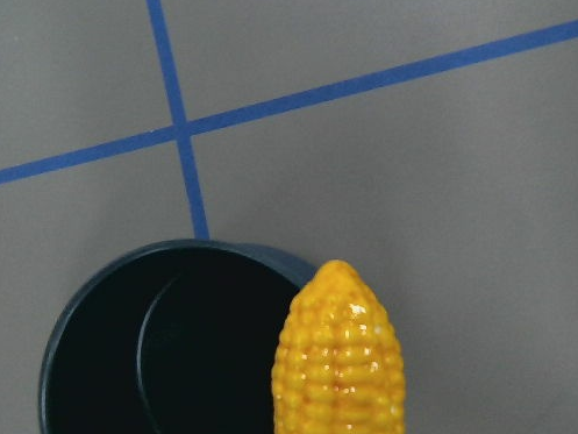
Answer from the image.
pixel x=275, y=126 z-depth: 34 cm
pixel x=369, y=233 z-depth: 33 cm
pixel x=2, y=27 z-depth: 39 cm
pixel x=90, y=64 z-depth: 37 cm
pixel x=128, y=363 z-depth: 35 cm
pixel x=336, y=240 z-depth: 34 cm
distance from camera to pixel x=145, y=362: 36 cm
line length pixel x=336, y=240 to pixel x=2, y=27: 29 cm
